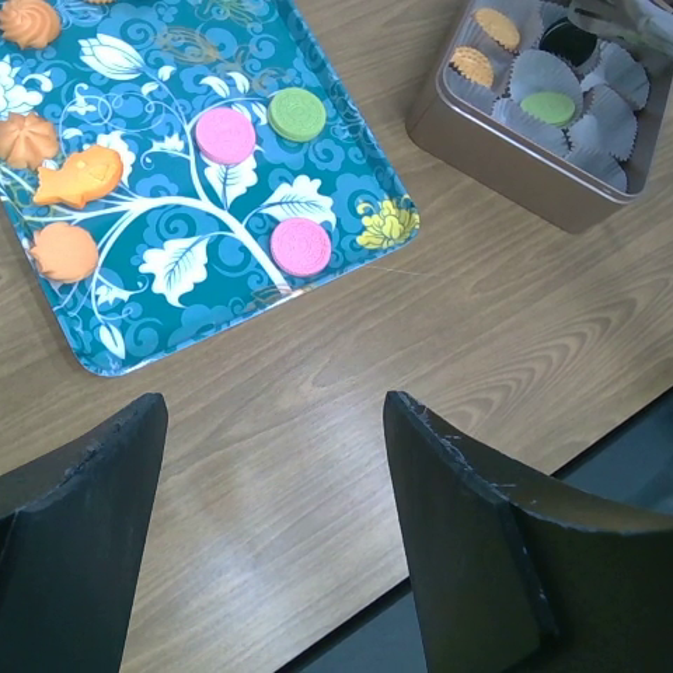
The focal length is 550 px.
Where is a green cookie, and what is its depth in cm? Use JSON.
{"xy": [553, 108], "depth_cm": 45.6}
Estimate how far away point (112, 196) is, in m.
0.372
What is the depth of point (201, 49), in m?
0.419
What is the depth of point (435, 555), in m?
0.104
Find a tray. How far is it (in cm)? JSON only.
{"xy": [124, 83], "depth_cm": 39.6}
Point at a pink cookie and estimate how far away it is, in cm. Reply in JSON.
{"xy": [300, 241], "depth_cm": 38.9}
